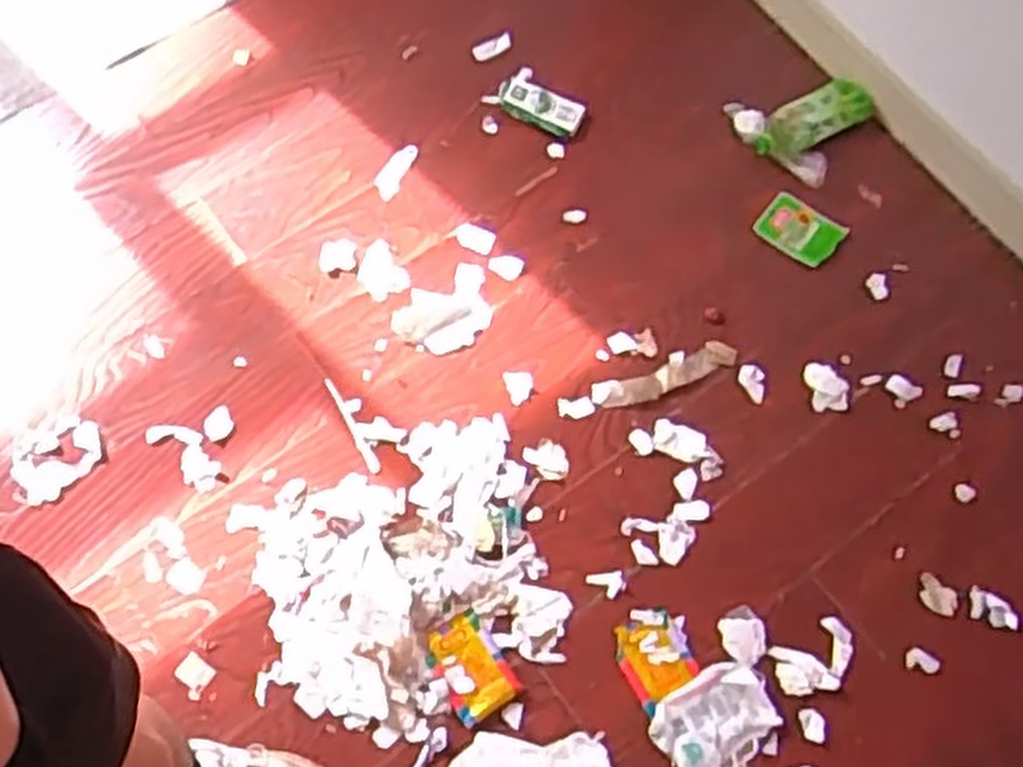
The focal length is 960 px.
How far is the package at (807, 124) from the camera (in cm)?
149.5
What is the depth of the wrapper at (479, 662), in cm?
128.4
